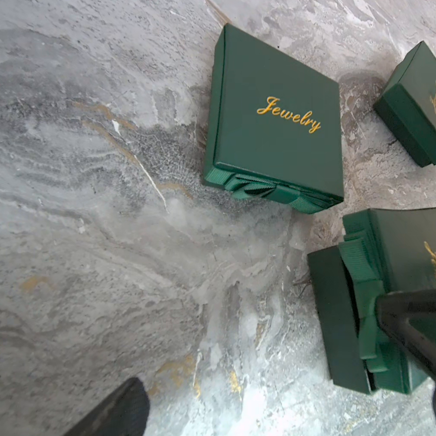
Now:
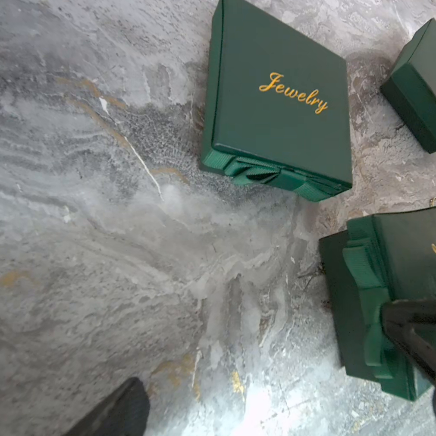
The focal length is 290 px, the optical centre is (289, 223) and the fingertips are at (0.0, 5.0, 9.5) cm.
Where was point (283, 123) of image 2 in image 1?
[279, 142]
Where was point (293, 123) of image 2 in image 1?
[288, 143]
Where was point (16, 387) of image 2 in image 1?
[35, 382]
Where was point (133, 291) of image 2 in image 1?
[140, 296]
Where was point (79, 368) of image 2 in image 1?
[90, 366]
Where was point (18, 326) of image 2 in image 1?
[37, 326]
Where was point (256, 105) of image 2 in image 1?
[254, 127]
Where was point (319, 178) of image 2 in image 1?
[312, 192]
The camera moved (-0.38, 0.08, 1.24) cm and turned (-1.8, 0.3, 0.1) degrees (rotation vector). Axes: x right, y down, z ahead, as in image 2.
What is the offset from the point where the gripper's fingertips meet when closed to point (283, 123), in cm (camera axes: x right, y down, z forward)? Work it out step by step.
Match in image 1: (279, 142)
Lens distortion: small
Without the rotation = (279, 142) rotated by (1.8, -0.3, -0.1) degrees = (277, 132)
Shift in y = 132 − 123 = 9 px, too small to triangulate
Depth ≈ 14.8 cm
Right of the camera ≈ -0.3 cm
Down from the camera ≈ -4.8 cm
From the fingertips = (right, down, depth) − fingertips = (-0.3, -4.8, 14.8) − (0.0, 5.0, 9.5) = (-0.3, -9.8, 5.3) cm
Would the fingertips close on that exact spot? no
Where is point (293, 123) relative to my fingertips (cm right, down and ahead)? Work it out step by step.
Match in image 1: (288, 143)
Lens distortion: small, but non-square pixels can throw off triangulation
Depth ≈ 15.2 cm
Right of the camera ≈ 0.2 cm
Down from the camera ≈ -4.9 cm
From the fingertips = (right, down, depth) − fingertips = (0.2, -4.9, 15.2) − (0.0, 5.0, 9.5) = (0.2, -9.9, 5.7) cm
Would the fingertips close on that exact spot? no
